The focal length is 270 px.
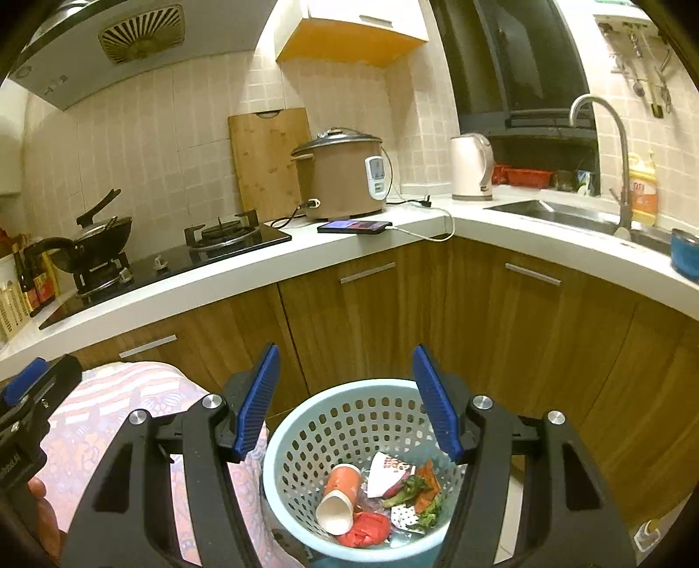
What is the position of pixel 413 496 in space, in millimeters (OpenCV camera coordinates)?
(102, 331, 316)

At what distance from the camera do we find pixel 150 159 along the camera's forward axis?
2.348ft

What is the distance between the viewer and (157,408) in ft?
0.899

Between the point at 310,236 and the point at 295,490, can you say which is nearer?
the point at 295,490

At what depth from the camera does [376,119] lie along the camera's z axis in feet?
3.531

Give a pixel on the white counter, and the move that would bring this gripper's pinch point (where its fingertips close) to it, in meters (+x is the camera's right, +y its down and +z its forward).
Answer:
(245, 271), offset (-0.187, -0.060, 0.332)

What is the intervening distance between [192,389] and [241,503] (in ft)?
0.659

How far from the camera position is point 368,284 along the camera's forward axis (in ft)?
2.013

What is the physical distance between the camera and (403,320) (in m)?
0.707

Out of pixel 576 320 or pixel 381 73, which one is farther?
pixel 381 73

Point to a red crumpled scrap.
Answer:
(365, 529)

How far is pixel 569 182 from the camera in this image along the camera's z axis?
70.9 cm

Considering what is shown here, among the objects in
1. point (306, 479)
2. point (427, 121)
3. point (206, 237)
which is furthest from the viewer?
point (427, 121)

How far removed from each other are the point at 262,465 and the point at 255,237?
526 mm

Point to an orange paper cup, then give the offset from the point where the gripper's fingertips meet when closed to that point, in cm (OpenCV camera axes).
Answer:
(341, 498), offset (-1.0, 24.8, 14.6)

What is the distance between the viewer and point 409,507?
1.049 ft

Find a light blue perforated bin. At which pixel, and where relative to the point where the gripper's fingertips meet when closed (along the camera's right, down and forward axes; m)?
(350, 415), offset (0.002, 0.169, 0.258)

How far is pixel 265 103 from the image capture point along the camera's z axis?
2.780 ft

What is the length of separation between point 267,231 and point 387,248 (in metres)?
0.325

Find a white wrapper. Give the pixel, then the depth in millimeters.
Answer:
(389,474), 359 millimeters

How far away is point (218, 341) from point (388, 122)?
117.0 centimetres

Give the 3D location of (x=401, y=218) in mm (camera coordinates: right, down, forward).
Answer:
(128, -160, 633)
